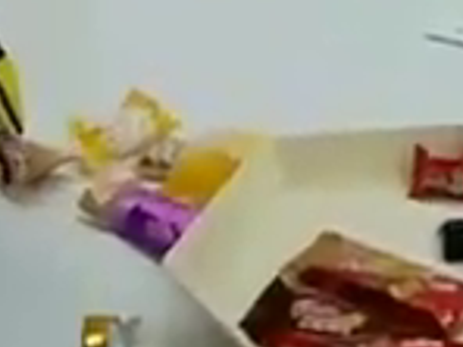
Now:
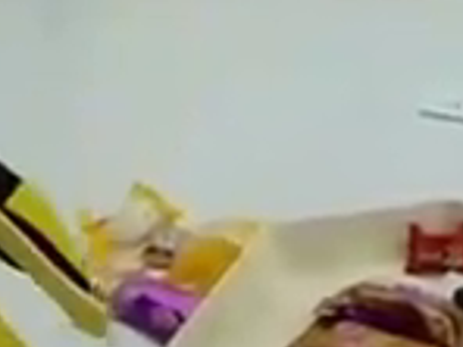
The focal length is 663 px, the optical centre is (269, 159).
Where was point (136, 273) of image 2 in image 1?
[130, 184]
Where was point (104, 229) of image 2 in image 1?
[99, 139]
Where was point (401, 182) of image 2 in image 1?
[407, 104]
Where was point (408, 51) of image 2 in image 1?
out of view
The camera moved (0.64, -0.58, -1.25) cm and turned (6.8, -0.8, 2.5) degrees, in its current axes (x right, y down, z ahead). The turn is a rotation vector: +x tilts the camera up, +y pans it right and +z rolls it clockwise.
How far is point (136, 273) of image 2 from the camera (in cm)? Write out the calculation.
Same point in image 1: (130, 184)
Lens distortion: small
Corrected for the turn = (130, 184) rotated by (-6.8, 0.8, -2.5) degrees = (141, 269)
Parallax in x = 141 - 136 = 5 px, too small to triangulate
Depth ≈ 37.4 cm
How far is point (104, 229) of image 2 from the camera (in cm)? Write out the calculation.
Same point in image 1: (99, 139)
Lens distortion: small
Corrected for the turn = (99, 139) rotated by (-6.8, 0.8, -2.5) degrees = (109, 225)
Parallax in x = 109 - 104 = 5 px, too small to triangulate
Depth ≈ 41.3 cm
